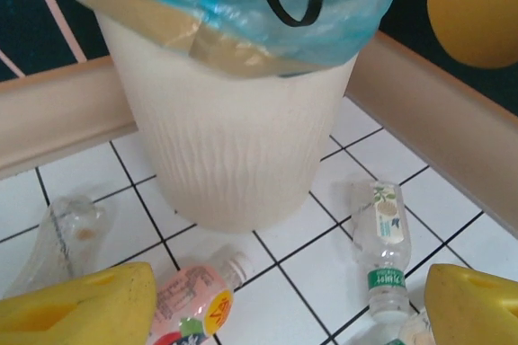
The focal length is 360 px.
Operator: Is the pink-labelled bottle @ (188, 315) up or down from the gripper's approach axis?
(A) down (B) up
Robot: A
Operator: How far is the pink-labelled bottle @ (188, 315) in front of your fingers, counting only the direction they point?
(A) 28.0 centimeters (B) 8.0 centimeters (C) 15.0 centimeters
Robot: C
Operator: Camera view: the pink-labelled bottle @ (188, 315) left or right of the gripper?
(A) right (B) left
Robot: B
